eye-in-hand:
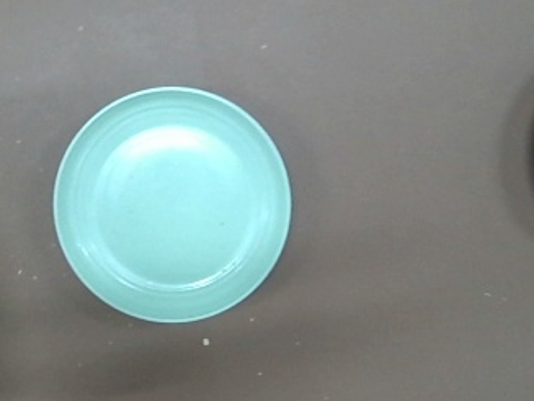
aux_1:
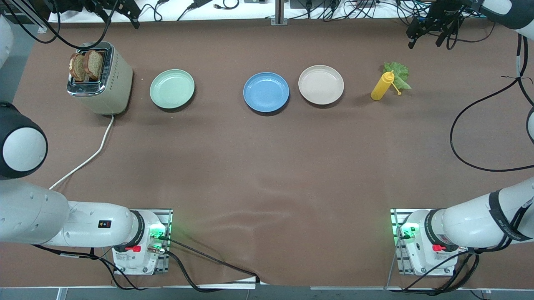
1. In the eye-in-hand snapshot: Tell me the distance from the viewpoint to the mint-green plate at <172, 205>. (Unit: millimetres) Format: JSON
{"result_mm": 552}
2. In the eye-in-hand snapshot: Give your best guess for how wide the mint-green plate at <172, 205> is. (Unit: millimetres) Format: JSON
{"result_mm": 202}
